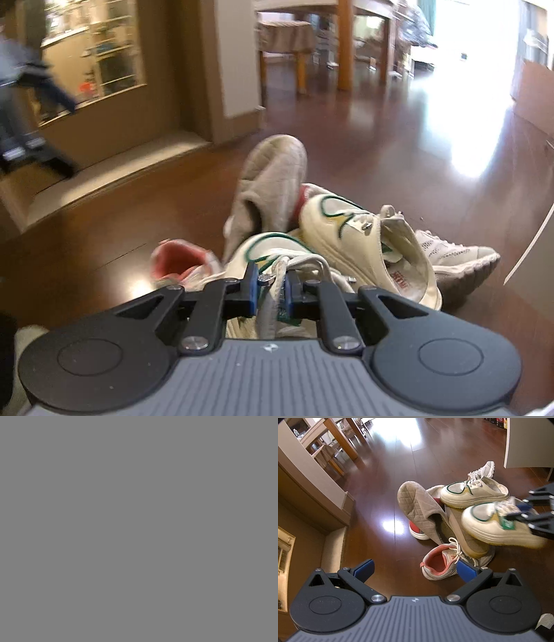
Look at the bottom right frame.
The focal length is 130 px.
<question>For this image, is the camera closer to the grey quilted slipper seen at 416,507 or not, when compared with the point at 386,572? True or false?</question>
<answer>True.</answer>
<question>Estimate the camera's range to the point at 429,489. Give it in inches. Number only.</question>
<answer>20.2</answer>
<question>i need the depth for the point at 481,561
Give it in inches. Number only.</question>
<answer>13.7</answer>
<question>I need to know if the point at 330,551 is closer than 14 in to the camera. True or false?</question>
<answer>False.</answer>
